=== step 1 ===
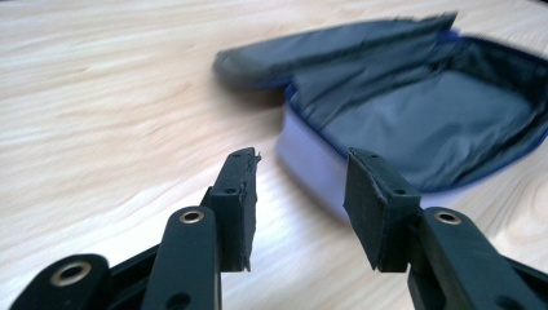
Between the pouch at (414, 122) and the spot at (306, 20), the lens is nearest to the pouch at (414, 122).
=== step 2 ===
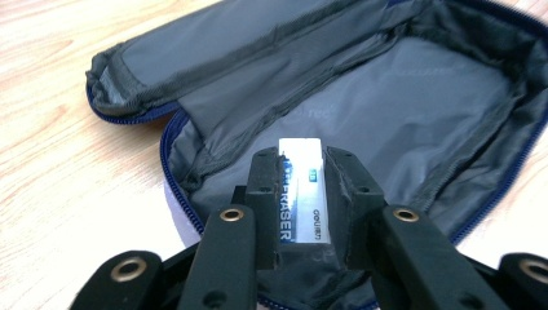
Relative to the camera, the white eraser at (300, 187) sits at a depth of 10.8 centimeters.
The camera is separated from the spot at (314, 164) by 11.6 centimeters.
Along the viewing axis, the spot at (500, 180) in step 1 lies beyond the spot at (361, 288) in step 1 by 5.4 centimeters.
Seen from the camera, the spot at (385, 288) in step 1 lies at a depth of 14.4 centimeters.
